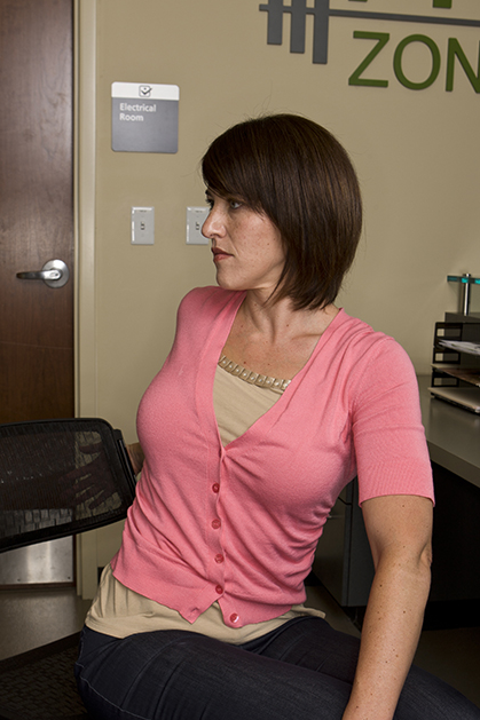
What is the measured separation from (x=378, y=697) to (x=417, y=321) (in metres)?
2.10

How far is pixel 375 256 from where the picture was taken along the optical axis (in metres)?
2.98

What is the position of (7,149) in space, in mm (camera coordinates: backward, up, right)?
(-2794, 674, -747)

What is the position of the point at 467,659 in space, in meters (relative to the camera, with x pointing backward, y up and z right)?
(-2.51, -0.90, 0.68)

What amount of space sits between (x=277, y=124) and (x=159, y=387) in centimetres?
47

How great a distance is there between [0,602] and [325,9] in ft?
7.25

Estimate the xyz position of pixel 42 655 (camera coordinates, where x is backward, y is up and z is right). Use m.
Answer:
(-1.48, -0.53, -0.35)

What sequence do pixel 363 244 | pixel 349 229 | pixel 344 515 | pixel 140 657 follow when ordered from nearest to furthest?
pixel 140 657
pixel 349 229
pixel 344 515
pixel 363 244

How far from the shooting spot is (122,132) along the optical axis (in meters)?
2.76

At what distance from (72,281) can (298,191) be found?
1.64 metres

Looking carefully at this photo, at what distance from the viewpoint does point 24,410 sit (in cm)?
291

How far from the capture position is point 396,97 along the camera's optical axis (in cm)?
291

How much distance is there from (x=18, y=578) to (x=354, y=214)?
6.73 ft

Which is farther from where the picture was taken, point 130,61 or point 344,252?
point 130,61

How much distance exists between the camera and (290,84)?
9.33 ft

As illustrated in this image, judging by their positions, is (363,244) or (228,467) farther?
(363,244)

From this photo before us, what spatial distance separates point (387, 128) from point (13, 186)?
49.2 inches

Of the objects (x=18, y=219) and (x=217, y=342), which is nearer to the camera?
(x=217, y=342)

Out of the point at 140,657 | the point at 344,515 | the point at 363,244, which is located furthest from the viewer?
the point at 363,244

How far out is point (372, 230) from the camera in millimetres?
2957

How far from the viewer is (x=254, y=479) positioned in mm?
1291

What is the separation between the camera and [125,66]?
274 cm

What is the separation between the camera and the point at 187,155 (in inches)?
111
